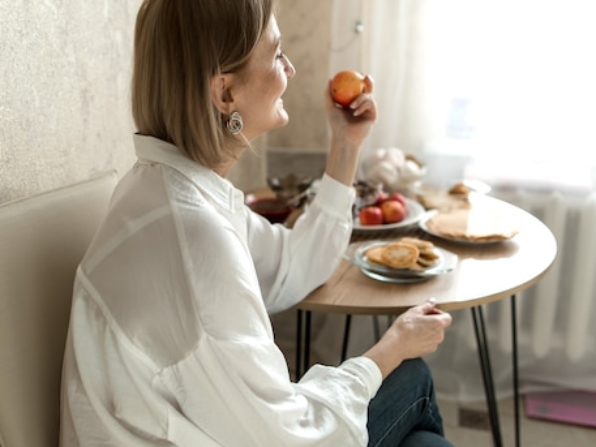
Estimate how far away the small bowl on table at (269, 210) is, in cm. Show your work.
Edges: (249, 208), (290, 206)
Actual size ≈ 10.8 cm
Apparent size = √((290 - 249)² + (208 - 206)²) = 41 px
Focal length ≈ 590 px
Depth = focal length · actual size / apparent size = 590 · 10.8 / 41 = 155.4 cm
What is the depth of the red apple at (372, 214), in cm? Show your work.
Edges: (358, 216), (383, 216)
Actual size ≈ 6.2 cm
Apparent size = 383 - 358 = 25 px
Depth = focal length · actual size / apparent size = 590 · 6.2 / 25 = 146.3 cm
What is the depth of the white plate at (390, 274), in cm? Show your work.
Edges: (345, 258), (456, 265)
Actual size ≈ 22.8 cm
Apparent size = √((456 - 345)² + (265 - 258)²) = 111 px
Depth = focal length · actual size / apparent size = 590 · 22.8 / 111 = 121.2 cm
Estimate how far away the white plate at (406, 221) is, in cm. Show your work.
Edges: (353, 229), (423, 207)
Actual size ≈ 18.4 cm
Apparent size = √((423 - 353)² + (229 - 207)²) = 73 px
Depth = focal length · actual size / apparent size = 590 · 18.4 / 73 = 148.7 cm
